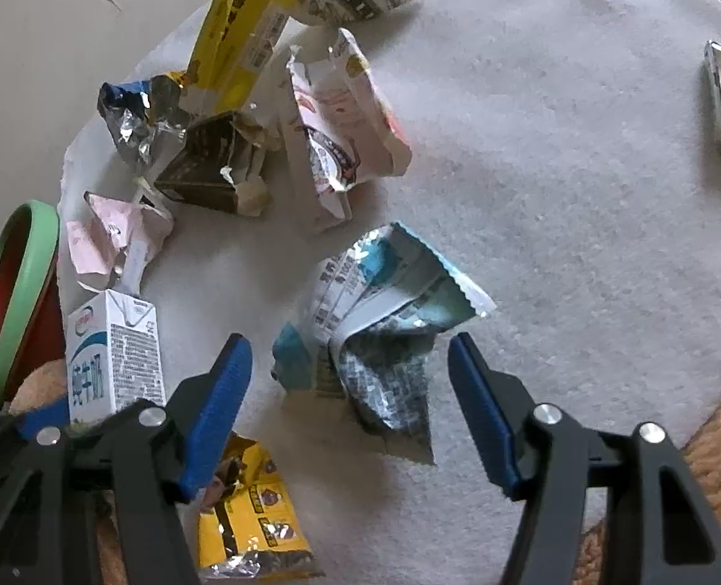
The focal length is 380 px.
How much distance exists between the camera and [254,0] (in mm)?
160

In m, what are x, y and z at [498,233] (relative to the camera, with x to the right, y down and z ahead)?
(0.055, -0.022, 0.145)

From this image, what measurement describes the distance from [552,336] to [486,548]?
8.5 cm

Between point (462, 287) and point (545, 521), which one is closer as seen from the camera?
point (545, 521)

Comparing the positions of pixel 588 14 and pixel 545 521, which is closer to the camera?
pixel 545 521

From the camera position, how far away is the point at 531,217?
0.141 meters

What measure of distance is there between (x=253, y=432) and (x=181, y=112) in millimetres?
204

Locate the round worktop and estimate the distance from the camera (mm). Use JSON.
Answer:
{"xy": [571, 176], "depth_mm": 137}

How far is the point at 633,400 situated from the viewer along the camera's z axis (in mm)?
109

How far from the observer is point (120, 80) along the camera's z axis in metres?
0.470

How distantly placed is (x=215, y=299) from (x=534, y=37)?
0.733 ft

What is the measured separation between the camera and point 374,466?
14.0 cm

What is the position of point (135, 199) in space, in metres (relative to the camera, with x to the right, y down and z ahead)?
(-0.170, -0.066, 0.245)

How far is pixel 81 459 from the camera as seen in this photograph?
64 mm

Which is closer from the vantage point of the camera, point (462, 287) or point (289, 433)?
point (462, 287)

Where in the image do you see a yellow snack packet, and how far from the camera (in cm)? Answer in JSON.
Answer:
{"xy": [254, 518], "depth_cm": 12.6}

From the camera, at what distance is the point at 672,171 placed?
117mm

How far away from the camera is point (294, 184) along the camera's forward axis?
0.175 meters

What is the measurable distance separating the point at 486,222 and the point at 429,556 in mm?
137
